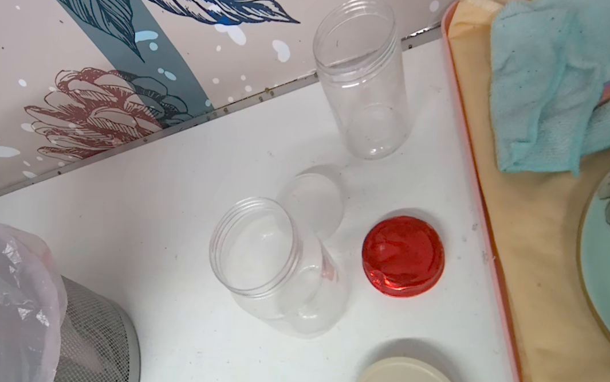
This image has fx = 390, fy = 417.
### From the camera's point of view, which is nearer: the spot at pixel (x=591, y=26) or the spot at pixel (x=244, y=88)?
spot at pixel (x=591, y=26)

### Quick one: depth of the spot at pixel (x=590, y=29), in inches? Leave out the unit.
14.4

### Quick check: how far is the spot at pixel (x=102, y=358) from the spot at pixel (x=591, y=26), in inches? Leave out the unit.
19.2

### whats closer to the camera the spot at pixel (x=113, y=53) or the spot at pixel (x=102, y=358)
spot at pixel (x=102, y=358)

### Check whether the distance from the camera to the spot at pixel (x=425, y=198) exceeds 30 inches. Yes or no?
no

